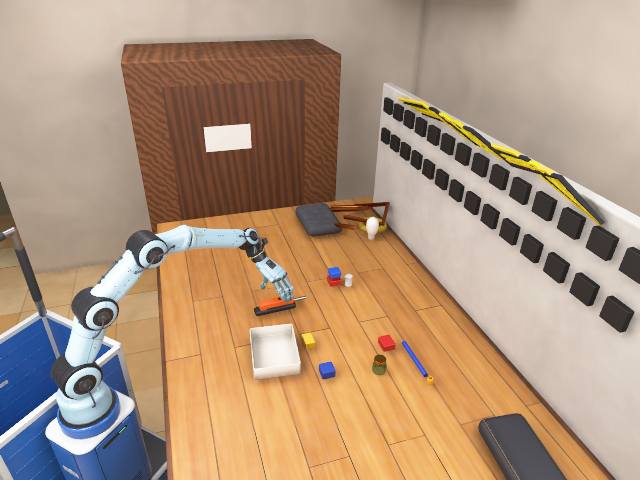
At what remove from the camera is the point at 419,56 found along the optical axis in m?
3.56

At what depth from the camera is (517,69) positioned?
2610 mm

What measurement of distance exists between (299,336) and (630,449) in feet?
3.72

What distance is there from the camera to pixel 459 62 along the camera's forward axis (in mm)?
3101

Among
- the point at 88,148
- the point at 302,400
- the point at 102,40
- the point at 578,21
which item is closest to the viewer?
the point at 302,400

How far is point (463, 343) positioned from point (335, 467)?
29.66 inches

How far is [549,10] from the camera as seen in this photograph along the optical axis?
2344 mm

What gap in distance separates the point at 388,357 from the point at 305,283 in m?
0.57

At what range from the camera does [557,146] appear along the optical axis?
7.935 feet

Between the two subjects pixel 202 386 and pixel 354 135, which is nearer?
pixel 202 386

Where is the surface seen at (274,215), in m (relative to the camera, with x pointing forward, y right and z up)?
(2.783, -0.265, 0.143)

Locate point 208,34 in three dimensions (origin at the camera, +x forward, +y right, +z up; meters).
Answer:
(3.050, -0.712, 1.313)

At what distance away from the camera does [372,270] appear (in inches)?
91.47

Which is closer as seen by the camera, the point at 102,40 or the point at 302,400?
the point at 302,400

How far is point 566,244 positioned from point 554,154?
1.17 m

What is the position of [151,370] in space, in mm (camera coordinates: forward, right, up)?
(2721, -960, -744)

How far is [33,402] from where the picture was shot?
7.147 feet

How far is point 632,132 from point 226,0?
2378 mm

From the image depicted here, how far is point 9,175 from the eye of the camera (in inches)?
122.26

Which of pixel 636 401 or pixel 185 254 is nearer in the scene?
pixel 636 401

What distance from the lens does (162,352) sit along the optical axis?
189.4 cm

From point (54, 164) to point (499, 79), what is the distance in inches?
112.33

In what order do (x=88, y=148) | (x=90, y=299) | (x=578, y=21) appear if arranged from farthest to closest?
(x=88, y=148), (x=578, y=21), (x=90, y=299)
